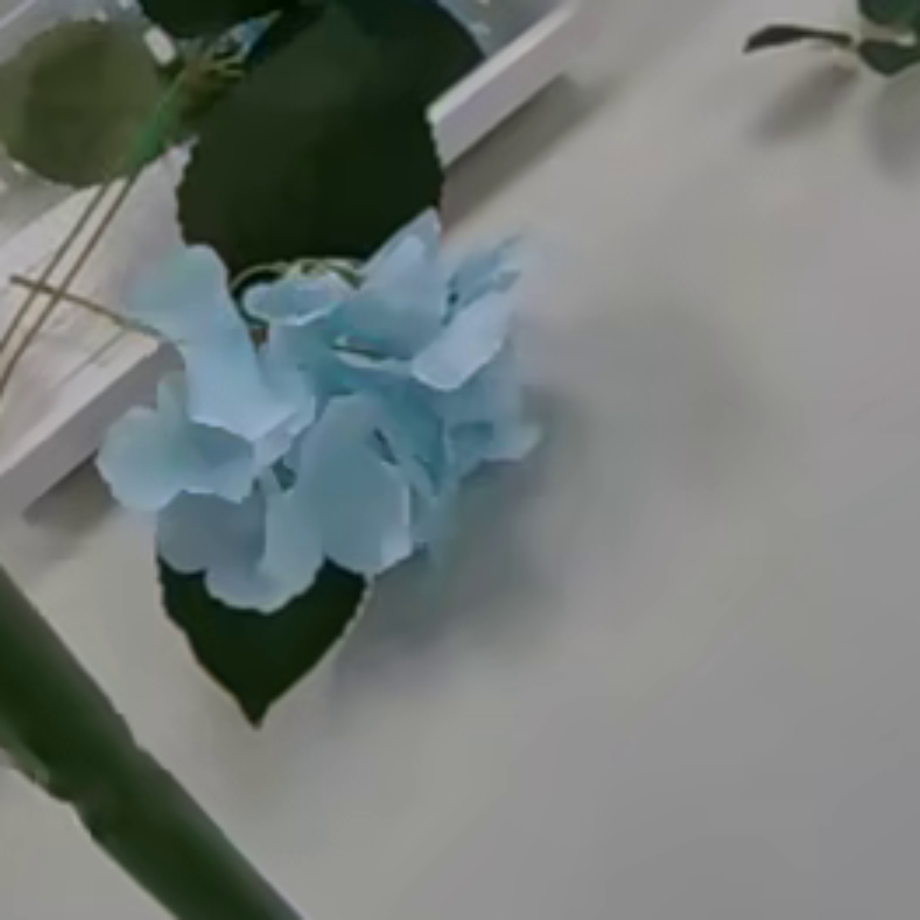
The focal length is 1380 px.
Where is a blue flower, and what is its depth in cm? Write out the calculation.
Location: (278, 435)
Opposite edges: (297, 272), (339, 563)
Apparent size = √((339 - 297)² + (563 - 272)²) = 294 px
Real size ≈ 8.7 cm
Depth = focal length · real size / apparent size = 1380 · 8.7 / 294 = 40.8 cm
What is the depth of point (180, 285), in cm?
39.9
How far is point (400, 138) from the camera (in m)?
0.445
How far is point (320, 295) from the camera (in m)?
0.405
